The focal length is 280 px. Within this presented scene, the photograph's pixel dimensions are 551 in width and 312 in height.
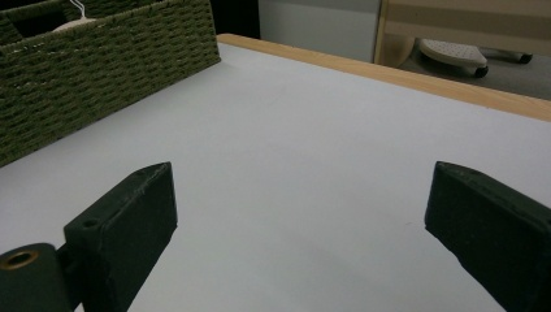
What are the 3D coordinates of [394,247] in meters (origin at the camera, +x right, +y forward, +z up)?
(0.092, 0.218, -0.071)

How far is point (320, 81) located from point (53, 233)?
0.376m

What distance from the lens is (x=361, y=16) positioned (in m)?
1.377

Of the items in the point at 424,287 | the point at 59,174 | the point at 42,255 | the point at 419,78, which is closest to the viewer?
the point at 42,255

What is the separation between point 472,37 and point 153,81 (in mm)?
1318

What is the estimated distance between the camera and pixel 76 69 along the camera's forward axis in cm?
36.0

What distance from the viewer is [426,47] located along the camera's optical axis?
167.1 cm

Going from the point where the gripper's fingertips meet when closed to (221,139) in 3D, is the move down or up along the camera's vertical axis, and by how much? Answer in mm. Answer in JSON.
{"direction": "up", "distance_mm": 26}

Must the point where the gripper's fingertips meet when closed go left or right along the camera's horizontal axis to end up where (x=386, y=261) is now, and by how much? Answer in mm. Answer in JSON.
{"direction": "right", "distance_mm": 74}

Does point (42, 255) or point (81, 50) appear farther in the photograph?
point (81, 50)

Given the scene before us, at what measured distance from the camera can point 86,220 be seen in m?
0.063

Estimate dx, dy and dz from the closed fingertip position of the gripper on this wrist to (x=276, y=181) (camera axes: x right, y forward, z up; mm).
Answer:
(-8, 171, -19)

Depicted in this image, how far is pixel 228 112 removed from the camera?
15.33 inches

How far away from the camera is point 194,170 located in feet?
1.000

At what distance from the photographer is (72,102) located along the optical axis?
1.209 ft

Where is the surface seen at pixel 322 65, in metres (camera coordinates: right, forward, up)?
(0.089, 0.523, 0.167)

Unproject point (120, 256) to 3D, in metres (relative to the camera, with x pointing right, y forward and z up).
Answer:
(-0.036, 0.066, -0.024)

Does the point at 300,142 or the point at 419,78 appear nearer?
the point at 300,142

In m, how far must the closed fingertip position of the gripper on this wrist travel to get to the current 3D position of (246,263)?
0.134

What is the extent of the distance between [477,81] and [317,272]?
180.7cm

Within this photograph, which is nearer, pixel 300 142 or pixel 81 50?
pixel 300 142

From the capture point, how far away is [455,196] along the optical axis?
84 mm

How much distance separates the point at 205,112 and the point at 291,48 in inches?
11.59

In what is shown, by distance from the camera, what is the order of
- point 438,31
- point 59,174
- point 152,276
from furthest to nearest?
point 438,31, point 59,174, point 152,276

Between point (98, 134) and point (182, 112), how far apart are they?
0.113 metres

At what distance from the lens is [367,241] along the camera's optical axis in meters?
0.224

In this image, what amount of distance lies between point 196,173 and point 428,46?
71.48 inches
